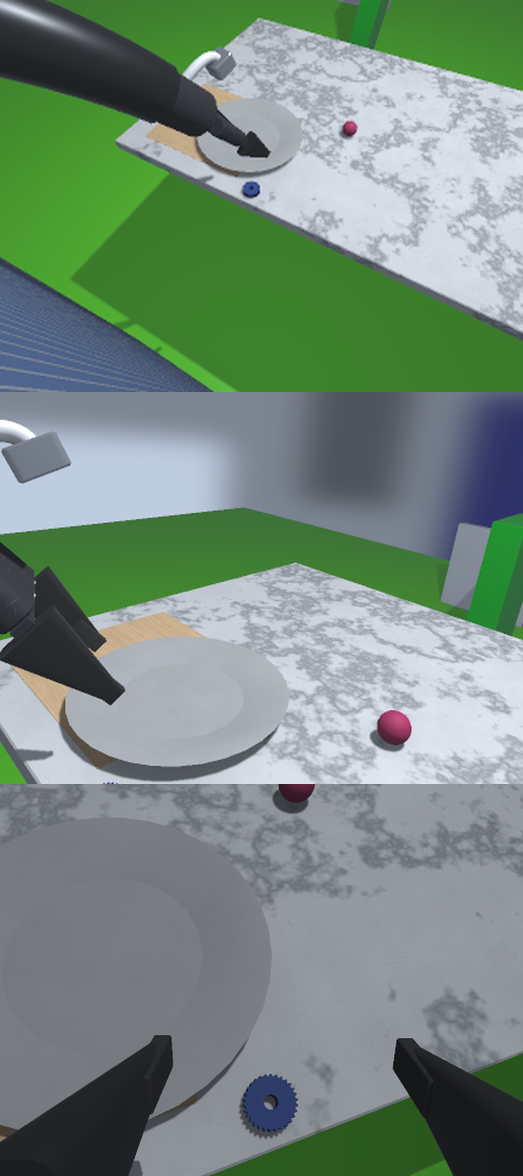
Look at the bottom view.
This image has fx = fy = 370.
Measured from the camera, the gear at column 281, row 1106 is 25.4 centimetres away.
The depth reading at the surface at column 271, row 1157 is 110.3 centimetres.
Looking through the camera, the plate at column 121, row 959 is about 29.1 centimetres away.
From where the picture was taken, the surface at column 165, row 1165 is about 24.4 centimetres away.
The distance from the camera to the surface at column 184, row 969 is 29.3 centimetres.
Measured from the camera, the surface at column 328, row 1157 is 112.0 centimetres away.
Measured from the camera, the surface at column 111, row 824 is 32.3 centimetres away.
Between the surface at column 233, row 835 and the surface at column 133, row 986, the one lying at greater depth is the surface at column 233, row 835.
